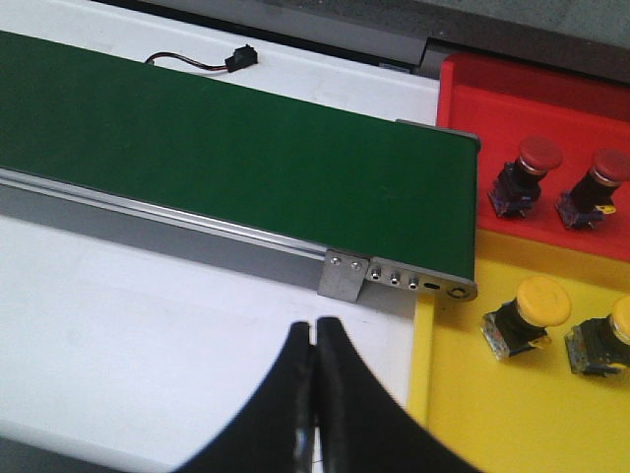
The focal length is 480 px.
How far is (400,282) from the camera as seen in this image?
0.358 meters

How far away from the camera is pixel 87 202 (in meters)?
0.371

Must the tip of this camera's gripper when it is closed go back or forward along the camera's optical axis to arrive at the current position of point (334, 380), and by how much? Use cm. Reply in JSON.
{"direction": "back", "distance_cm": 3.2}

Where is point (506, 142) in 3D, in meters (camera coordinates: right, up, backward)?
(0.214, 0.091, -0.537)

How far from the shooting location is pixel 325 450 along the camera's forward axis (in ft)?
0.300

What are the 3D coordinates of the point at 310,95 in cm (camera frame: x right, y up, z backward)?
(-0.1, 14.9, -55.5)

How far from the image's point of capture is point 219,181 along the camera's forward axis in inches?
14.92

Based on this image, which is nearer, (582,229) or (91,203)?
(91,203)

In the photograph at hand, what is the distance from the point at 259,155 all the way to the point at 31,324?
21.7 centimetres

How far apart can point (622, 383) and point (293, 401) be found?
1.336 feet

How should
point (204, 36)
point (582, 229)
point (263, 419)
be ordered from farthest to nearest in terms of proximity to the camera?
point (204, 36), point (582, 229), point (263, 419)

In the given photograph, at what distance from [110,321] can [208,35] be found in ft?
1.246

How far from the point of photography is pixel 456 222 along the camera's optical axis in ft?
1.243

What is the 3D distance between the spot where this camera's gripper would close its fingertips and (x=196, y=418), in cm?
26.3

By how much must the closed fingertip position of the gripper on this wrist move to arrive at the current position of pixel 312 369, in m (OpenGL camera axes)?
(-0.003, 0.006, 0.027)

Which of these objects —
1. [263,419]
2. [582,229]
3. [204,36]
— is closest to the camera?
[263,419]

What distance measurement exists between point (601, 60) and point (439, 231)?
313 mm

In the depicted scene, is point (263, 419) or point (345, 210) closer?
point (263, 419)

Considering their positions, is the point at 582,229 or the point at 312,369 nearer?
the point at 312,369

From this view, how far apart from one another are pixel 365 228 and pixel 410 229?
1.38 inches

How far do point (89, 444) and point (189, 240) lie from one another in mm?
172

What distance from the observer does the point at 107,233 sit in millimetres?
425

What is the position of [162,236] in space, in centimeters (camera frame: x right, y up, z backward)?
(-13.1, -1.0, -42.8)

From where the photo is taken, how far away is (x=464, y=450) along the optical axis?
0.344 meters

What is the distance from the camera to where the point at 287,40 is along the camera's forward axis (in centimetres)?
60.9

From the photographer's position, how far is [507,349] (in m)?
0.371

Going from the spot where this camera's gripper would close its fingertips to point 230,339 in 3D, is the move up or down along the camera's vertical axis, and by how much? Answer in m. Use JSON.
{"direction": "down", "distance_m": 0.057}
